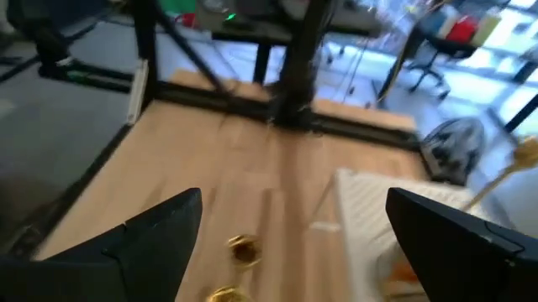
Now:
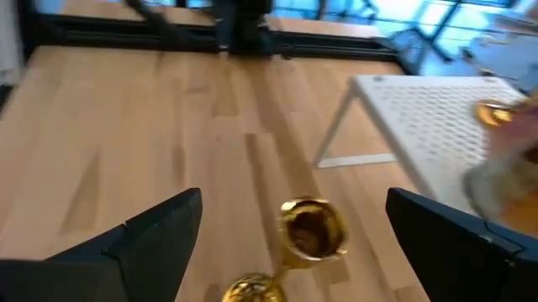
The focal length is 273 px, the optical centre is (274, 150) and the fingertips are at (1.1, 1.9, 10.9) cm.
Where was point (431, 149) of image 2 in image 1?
[363, 234]
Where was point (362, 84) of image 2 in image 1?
[339, 174]
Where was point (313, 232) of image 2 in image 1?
[248, 256]
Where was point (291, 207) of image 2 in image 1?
[234, 239]
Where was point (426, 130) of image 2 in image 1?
[368, 220]
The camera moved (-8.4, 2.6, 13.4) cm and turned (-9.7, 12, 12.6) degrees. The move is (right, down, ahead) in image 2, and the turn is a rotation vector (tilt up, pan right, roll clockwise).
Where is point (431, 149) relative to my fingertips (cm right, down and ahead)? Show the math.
In image 1: (363, 234)
Lens distortion: small
Without the rotation = (363, 234) rotated by (9.7, -12, -12.6) degrees = (311, 169)
Parallax in x = 311 - 431 = -120 px
Pixels from centre = 311 - 274 = 37 px
Depth = (focal length * move right - pixels from centre * move ahead) / parallax = (273 * (-8.4) - 37 * 13.4) / (-120) = (-2293.2 - 495.8) / (-120) = -2789 / (-120) = 23.2 cm
Right of the camera ≈ 13.5 cm
Down from the camera ≈ -0.1 cm
Offset = (right, down, depth) - fingertips = (13.5, -0.1, 23.2) - (1.1, 1.9, 10.9) = (12.4, -2.0, 12.3) cm
If I closed now, would that point be between the fingertips? no
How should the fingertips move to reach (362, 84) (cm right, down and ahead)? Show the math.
In image 1: (339, 174)
Lens distortion: small
Without the rotation = (339, 174) rotated by (9.7, -12, -12.6) degrees = (280, 120)
Parallax in x = 280 - 362 = -82 px
Pixels from centre = 280 - 274 = 6 px
Depth = (focal length * move right - pixels from centre * move ahead) / parallax = (273 * (-8.4) - 6 * 13.4) / (-82) = (-2293.2 - 80.4) / (-82) = -2373.6 / (-82) = 28.9 cm
Right of the camera = (x - centre x) * depth / focal length = (362 - 274) * 28.9 / 273 = 9.3 cm
Down from the camera = (y - centre y) * depth / focal length = (84 - 150) * 28.9 / 273 = -7.0 cm
Offset = (right, down, depth) - fingertips = (9.3, -7.0, 28.9) - (1.1, 1.9, 10.9) = (8.2, -8.9, 18.0) cm
If I closed now, would that point be between the fingertips? no
